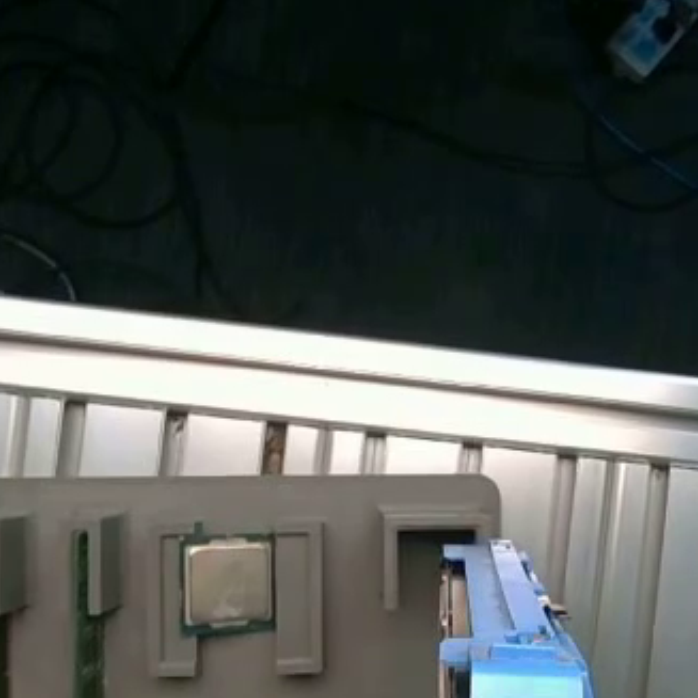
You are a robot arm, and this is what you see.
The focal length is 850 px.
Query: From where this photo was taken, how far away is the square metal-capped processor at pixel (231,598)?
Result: 32.2 cm
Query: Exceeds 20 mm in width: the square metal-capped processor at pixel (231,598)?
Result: yes
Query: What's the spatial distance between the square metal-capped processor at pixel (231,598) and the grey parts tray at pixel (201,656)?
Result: 2.7 cm
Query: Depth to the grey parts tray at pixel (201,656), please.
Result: 32.6 cm
